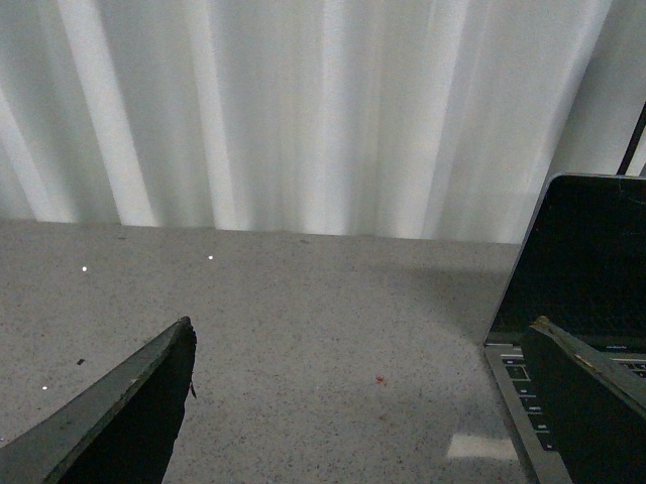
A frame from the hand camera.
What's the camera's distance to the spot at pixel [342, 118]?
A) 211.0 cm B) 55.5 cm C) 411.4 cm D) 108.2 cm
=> B
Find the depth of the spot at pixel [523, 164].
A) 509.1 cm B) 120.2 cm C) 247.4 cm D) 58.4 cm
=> D
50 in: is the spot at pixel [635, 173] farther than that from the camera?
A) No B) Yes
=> A
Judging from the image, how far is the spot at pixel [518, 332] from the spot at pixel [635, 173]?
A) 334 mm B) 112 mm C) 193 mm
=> A
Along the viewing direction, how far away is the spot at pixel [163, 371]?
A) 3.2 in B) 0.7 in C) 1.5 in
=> A
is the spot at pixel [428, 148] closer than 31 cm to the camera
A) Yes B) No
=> B
